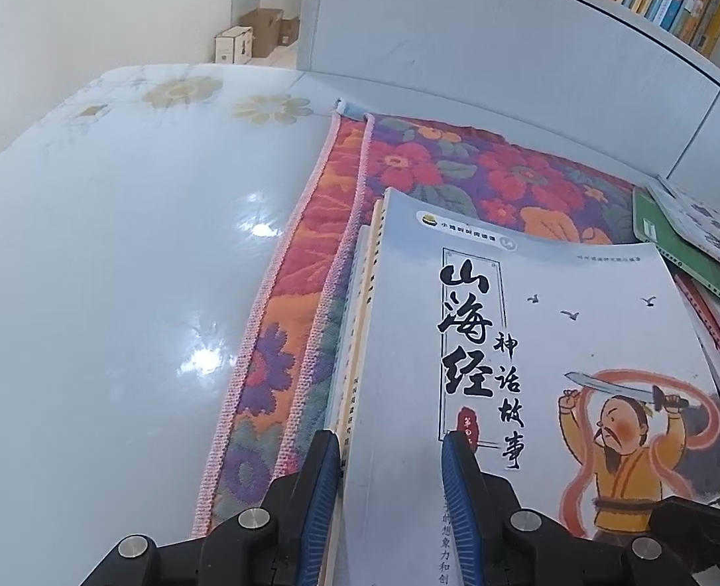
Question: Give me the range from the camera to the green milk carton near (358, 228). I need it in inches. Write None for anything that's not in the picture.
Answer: None

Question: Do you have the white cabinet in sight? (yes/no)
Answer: Yes

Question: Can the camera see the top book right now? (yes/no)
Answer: Yes

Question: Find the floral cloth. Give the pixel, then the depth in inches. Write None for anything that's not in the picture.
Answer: (437, 160), 11.4 in

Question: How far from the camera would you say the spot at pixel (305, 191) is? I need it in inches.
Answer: The spot at pixel (305, 191) sits about 9.9 in away.

